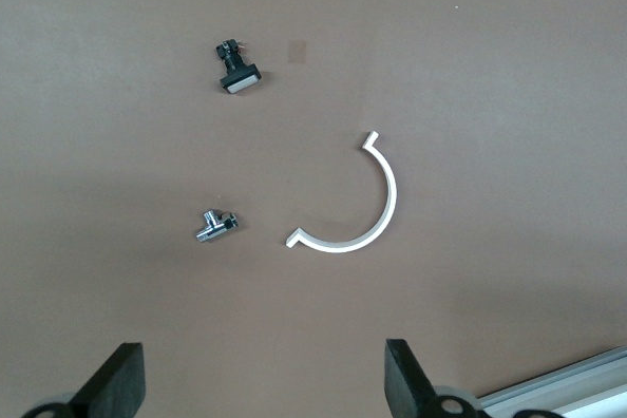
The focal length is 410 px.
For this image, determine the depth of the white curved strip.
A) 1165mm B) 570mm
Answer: B)
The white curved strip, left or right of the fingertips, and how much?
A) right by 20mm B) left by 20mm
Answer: A)
